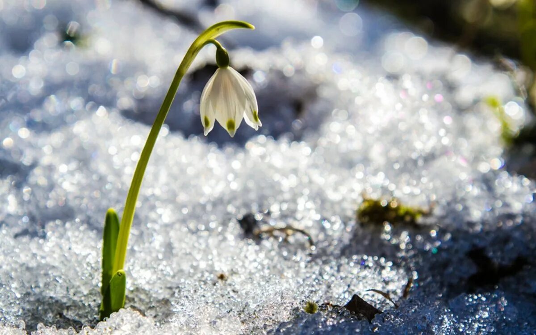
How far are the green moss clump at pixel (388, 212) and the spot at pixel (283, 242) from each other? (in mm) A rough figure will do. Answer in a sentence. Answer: The green moss clump at pixel (388, 212) and the spot at pixel (283, 242) sit about 48 mm from each other.
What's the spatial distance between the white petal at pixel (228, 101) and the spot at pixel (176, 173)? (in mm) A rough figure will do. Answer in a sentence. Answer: The segment joining the white petal at pixel (228, 101) and the spot at pixel (176, 173) has a length of 104 mm.
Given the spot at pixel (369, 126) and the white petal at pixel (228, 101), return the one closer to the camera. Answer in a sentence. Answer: Of the two, the spot at pixel (369, 126) and the white petal at pixel (228, 101), the one nearest the camera is the white petal at pixel (228, 101).
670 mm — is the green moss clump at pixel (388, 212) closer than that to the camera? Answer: Yes
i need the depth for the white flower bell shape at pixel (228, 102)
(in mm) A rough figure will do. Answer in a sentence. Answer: The white flower bell shape at pixel (228, 102) appears at a camera distance of 242 mm.
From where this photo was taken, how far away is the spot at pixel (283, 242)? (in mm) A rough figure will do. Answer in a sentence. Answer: The depth of the spot at pixel (283, 242) is 300 mm.
